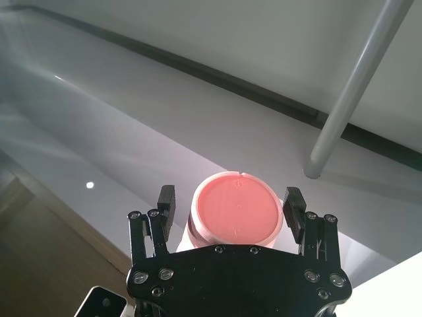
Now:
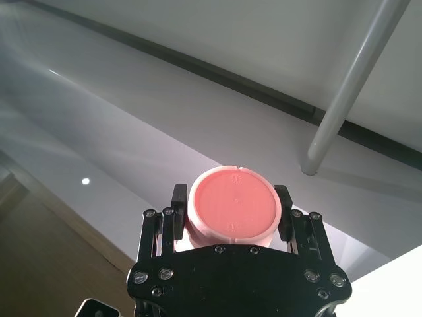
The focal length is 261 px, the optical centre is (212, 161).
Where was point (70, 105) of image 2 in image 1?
[74, 110]
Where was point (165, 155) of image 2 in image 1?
[168, 159]
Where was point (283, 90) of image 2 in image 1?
[286, 93]
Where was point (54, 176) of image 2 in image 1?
[58, 180]
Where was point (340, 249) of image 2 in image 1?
[345, 253]
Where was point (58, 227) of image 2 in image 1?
[62, 231]
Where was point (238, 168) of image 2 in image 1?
[240, 173]
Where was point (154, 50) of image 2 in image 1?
[157, 55]
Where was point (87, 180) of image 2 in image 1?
[91, 184]
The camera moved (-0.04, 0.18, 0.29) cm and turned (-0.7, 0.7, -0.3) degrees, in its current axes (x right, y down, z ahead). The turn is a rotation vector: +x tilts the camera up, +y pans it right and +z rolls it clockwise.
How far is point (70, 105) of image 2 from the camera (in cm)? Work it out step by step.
In image 1: (74, 110)
Lens distortion: small
With the camera's turn undone = (74, 110) rotated by (0.7, -0.7, 0.3) degrees = (70, 106)
Disparity in y = 106 - 105 = 1 px, too small to triangulate
Estimated depth: about 113.2 cm
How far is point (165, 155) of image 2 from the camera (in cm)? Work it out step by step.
In image 1: (168, 159)
Lens distortion: small
With the camera's turn undone = (168, 159) rotated by (0.7, -0.7, 0.3) degrees = (165, 156)
Disparity in y = 156 - 155 = 1 px, too small to triangulate
Estimated depth: about 90.7 cm
